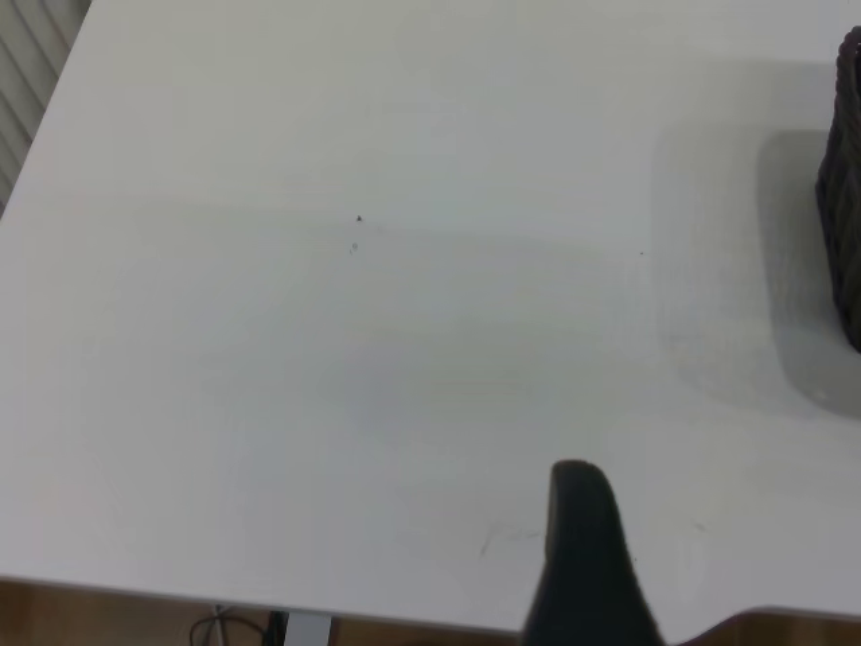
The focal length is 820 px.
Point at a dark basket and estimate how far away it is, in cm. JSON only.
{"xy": [838, 185], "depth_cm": 47.7}
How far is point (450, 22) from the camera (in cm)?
57.9
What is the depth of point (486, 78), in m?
0.56
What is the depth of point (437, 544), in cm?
41.5
